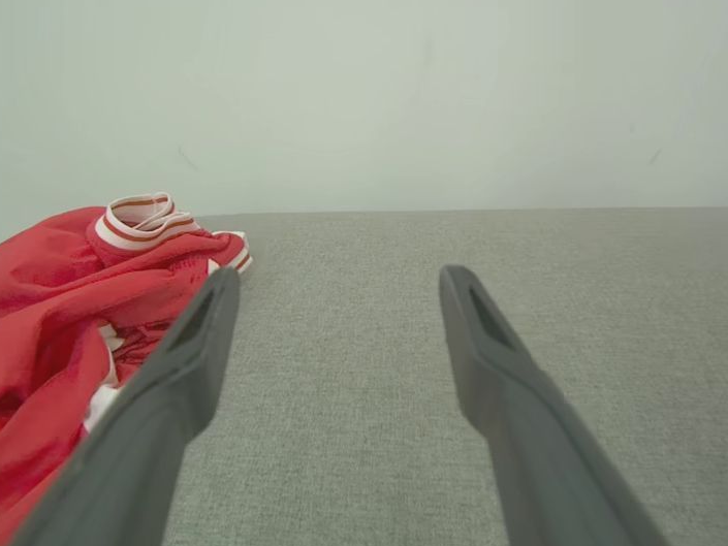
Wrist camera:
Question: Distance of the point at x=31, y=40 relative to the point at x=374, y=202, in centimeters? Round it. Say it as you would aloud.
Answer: forty-eight centimetres

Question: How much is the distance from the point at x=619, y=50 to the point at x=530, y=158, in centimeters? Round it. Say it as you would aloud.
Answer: fifteen centimetres

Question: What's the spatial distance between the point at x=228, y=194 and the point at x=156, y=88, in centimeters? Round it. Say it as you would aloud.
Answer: sixteen centimetres

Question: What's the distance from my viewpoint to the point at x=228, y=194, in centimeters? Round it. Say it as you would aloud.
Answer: sixty-six centimetres

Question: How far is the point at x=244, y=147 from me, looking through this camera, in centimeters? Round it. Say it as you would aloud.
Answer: sixty-three centimetres

